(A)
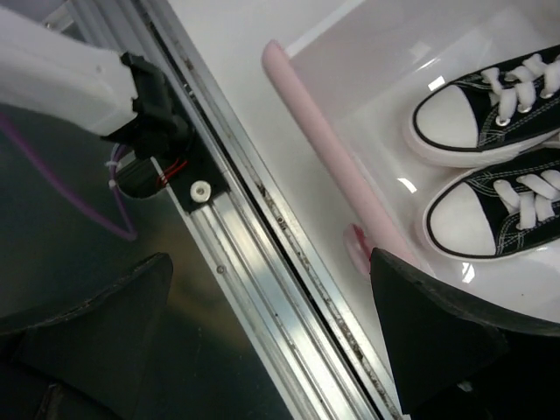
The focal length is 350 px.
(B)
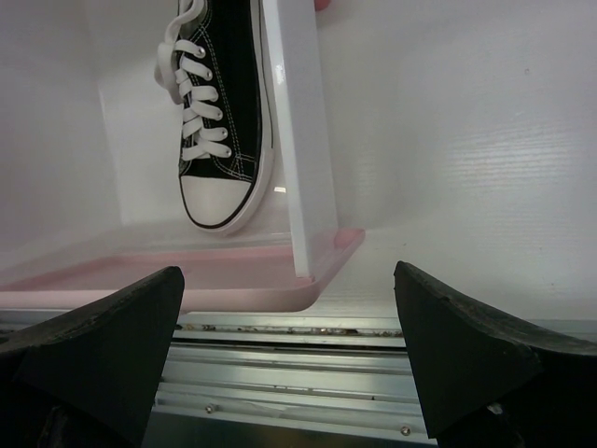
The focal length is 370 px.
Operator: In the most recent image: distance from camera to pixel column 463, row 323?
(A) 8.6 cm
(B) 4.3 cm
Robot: A
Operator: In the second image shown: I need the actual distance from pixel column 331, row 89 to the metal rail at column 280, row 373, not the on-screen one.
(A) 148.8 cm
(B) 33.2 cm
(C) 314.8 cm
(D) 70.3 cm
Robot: B
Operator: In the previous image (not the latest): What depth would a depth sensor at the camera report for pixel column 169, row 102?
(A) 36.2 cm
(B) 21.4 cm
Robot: A
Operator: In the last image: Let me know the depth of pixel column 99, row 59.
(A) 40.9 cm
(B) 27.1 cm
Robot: A
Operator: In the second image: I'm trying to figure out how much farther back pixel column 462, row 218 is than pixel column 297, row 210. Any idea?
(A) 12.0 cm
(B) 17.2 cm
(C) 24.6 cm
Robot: B
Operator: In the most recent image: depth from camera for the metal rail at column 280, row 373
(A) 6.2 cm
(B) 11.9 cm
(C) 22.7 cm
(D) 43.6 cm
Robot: D
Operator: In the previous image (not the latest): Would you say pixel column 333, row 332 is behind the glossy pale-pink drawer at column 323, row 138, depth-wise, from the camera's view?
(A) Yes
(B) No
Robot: A
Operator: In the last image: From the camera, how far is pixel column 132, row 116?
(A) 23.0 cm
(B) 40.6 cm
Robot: B
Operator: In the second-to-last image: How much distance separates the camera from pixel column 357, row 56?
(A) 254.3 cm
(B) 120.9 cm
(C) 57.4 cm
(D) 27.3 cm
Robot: D
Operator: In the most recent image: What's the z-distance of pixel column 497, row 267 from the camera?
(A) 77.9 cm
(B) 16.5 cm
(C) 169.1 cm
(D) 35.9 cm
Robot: D
